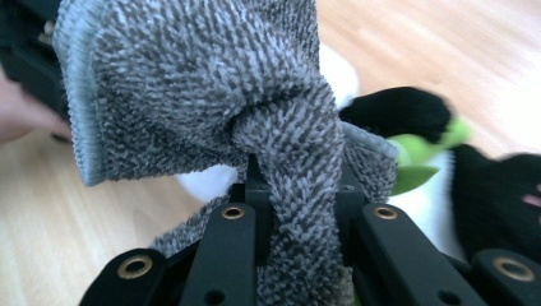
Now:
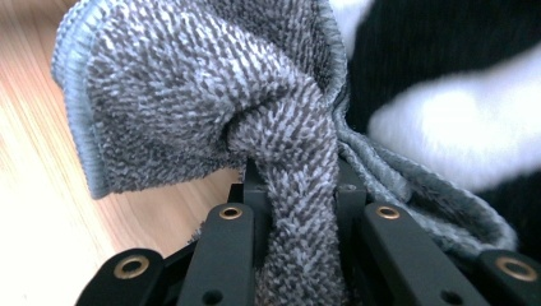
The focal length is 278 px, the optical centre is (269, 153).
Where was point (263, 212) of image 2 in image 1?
moved
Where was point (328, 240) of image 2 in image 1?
moved
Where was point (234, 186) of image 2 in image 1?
on the gripper
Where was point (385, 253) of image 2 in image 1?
on the gripper
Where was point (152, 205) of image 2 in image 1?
hidden
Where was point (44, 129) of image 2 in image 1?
[99, 220]
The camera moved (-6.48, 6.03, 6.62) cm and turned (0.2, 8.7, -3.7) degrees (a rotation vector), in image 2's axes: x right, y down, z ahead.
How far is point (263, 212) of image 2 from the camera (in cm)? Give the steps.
In image 1: it moved, so can't triangulate
Depth by eye ≈ 7.8 cm
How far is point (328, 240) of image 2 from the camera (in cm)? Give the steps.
In image 1: it moved, so can't triangulate
Depth by eye ≈ 7.4 cm
